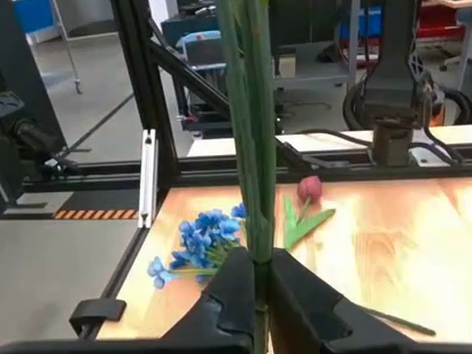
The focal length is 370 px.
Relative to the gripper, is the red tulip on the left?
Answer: No.
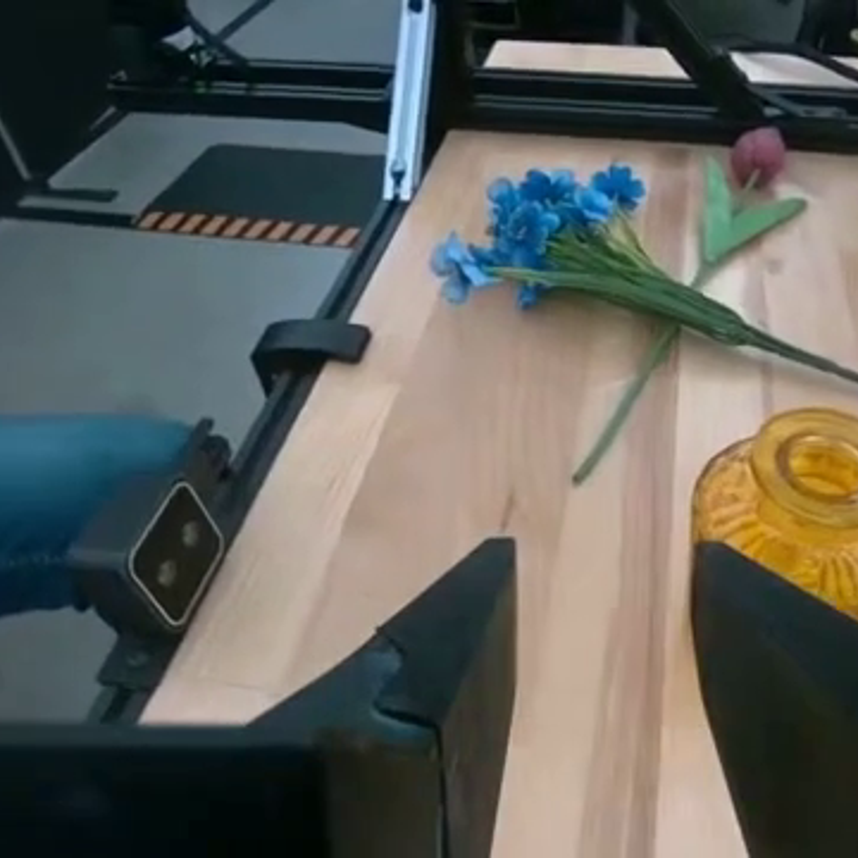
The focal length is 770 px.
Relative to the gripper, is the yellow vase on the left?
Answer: No.
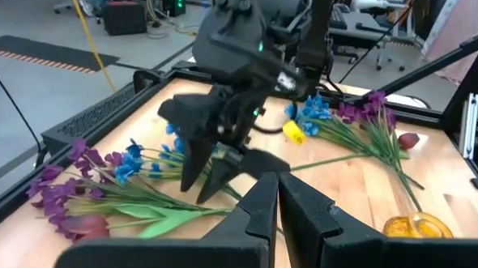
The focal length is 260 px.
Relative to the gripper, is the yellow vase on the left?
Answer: No.
